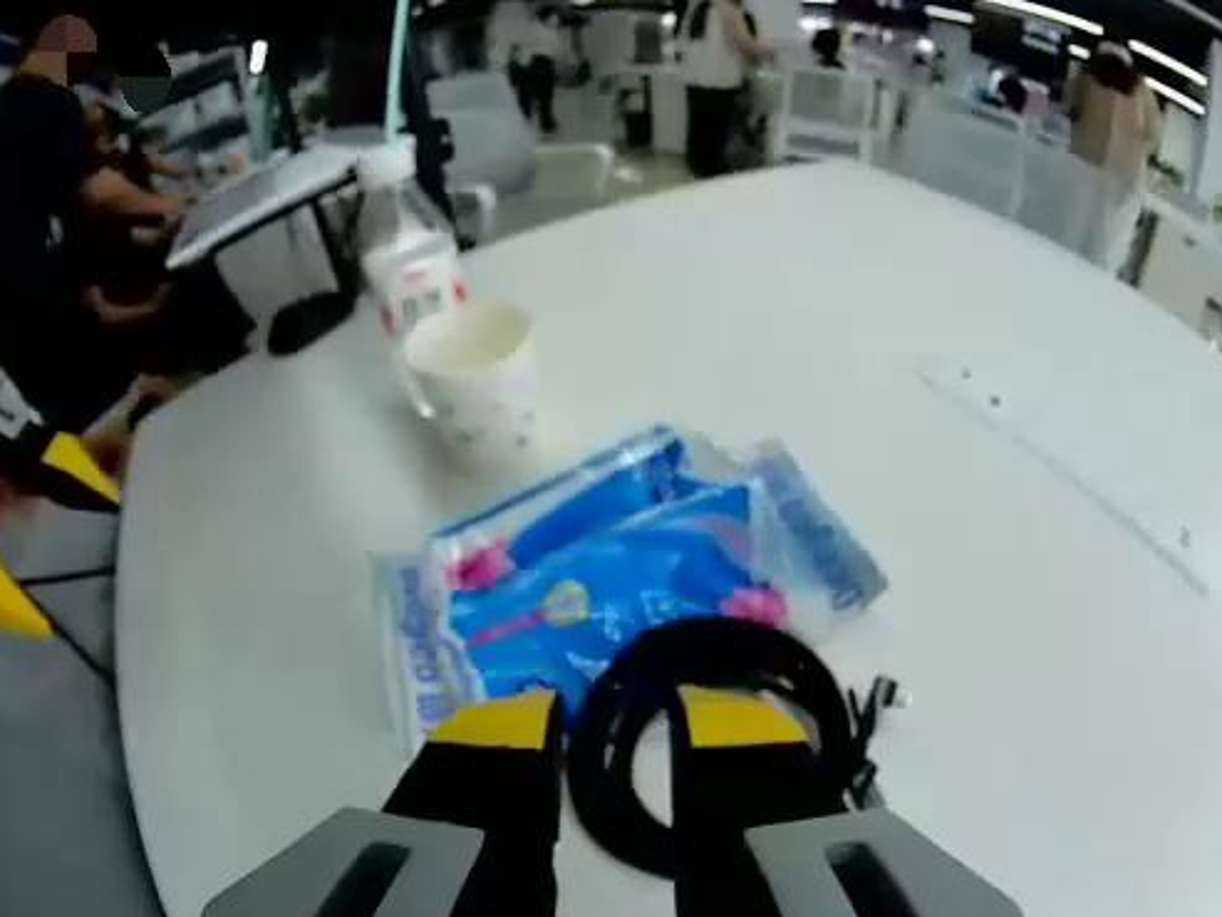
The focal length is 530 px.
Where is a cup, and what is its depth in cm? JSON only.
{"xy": [467, 353], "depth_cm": 28.6}
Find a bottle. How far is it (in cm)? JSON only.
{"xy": [412, 271], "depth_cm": 26.1}
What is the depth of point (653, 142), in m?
3.548
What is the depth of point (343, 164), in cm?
39.2
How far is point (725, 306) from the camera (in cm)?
41.1
